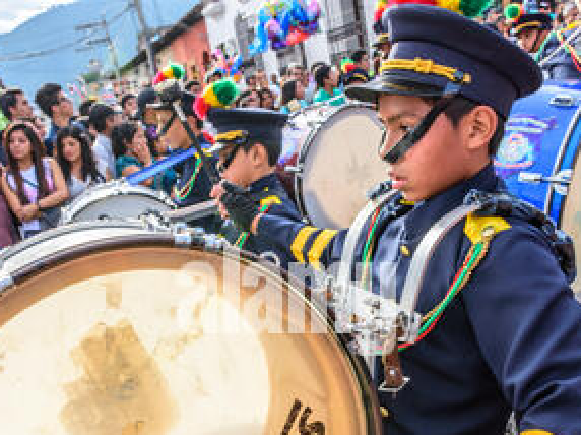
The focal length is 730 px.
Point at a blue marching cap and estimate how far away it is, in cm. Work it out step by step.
Pixel: (246, 125)
Endpoints: (208, 120), (287, 120)
Size in the image = 287 - 208 = 79 px
True size ≈ 21.5 cm
Depth = focal length × true size / size in the image = 730 × 21.5 / 79 = 198.7 cm
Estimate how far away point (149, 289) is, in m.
0.956
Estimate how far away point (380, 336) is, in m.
0.993
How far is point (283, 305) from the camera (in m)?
0.977
